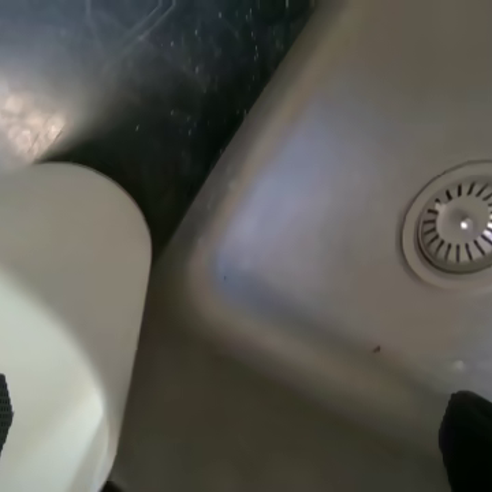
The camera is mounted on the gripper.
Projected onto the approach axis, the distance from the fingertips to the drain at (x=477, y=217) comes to 0.07 meters.
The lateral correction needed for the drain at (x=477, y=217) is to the right.
